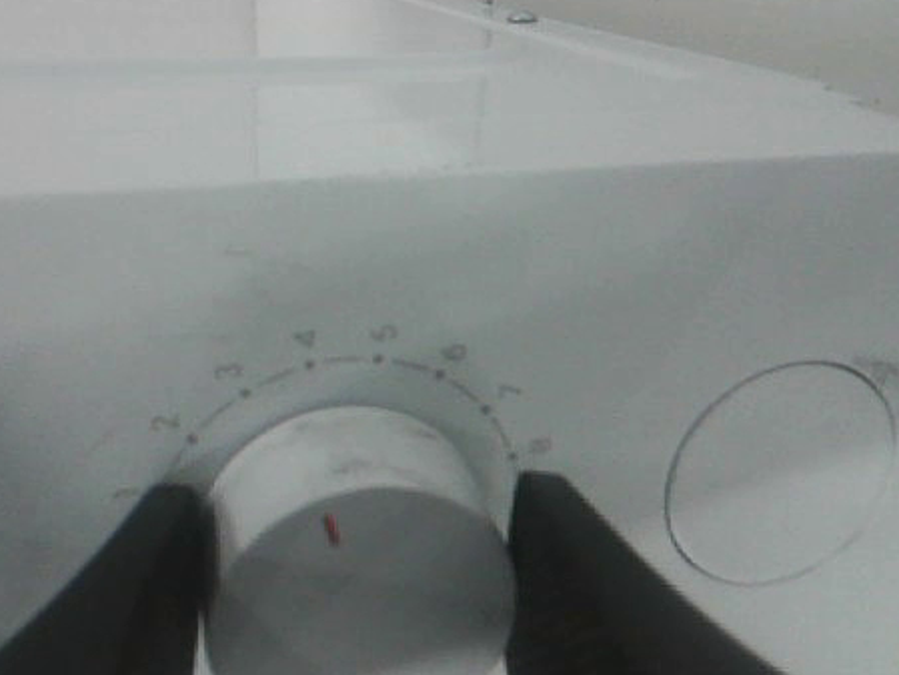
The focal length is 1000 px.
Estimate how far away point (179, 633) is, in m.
0.102
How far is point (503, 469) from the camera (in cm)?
12.8
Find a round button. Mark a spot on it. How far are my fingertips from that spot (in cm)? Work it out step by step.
Where the fingertips would meet: at (343, 562), depth ~ 12.0 cm
Round button: at (781, 469), depth ~ 13.8 cm
Forward = object depth - fingertip depth = 13.8 - 12.0 = 1.8 cm
Right of the fingertips ~ 6.0 cm
Down from the fingertips ~ -0.8 cm
Distance = sqrt(forward**2 + right**2 + down**2) = sqrt(1.8**2 + 6.0**2 + (-0.8)**2) = 6.3 cm
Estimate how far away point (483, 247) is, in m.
0.117
